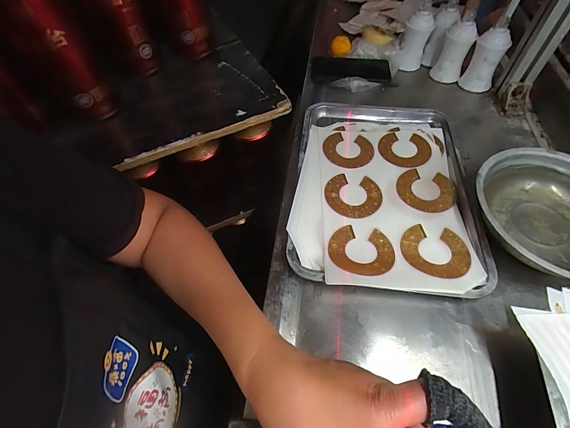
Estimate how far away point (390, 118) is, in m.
0.43
